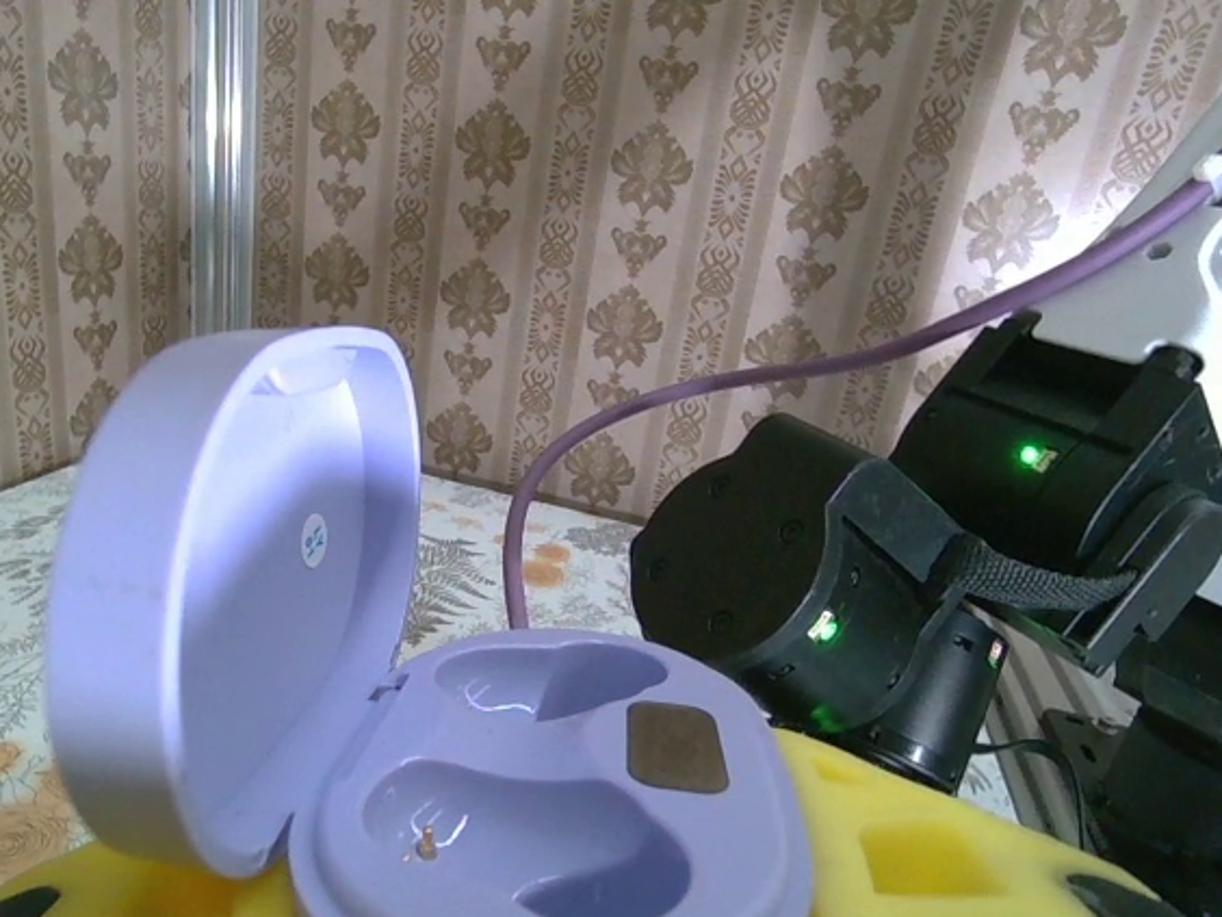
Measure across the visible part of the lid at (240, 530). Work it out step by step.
Actual span ≈ 3.7 cm
Endpoints: (177, 860), (279, 332)
Span in the image = sqrt((279 - 177)^2 + (860 - 332)^2) = 538 px
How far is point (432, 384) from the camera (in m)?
0.82
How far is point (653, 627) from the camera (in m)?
0.21
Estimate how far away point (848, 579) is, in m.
0.20
